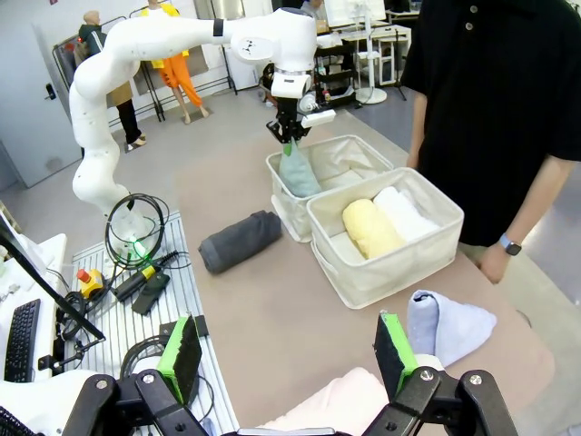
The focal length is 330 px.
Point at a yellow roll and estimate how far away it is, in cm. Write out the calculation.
Location: (369, 229)
Opposite edges: (353, 240), (387, 217)
Apparent size = √((387 − 353)² + (240 − 217)²) = 41 px
Physical size ≈ 9.3 cm
Depth = focal length × physical size / apparent size = 330 × 9.3 / 41 = 74.9 cm
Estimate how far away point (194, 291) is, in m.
0.933
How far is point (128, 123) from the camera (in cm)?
317.2
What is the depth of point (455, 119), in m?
0.627
